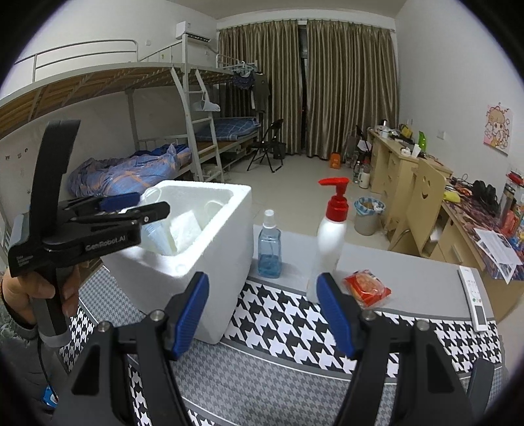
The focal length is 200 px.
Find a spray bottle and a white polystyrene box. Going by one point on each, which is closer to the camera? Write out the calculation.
Spray bottle: pixel (330, 234), depth ~ 23.5 cm
White polystyrene box: pixel (150, 277), depth ~ 16.9 cm
Comparison: 16.9 < 23.5
Closer to the camera: white polystyrene box
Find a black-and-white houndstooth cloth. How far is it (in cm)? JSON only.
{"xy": [275, 321], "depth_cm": 27.8}
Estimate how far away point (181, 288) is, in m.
0.158
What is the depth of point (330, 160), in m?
3.063
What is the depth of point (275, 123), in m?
2.493
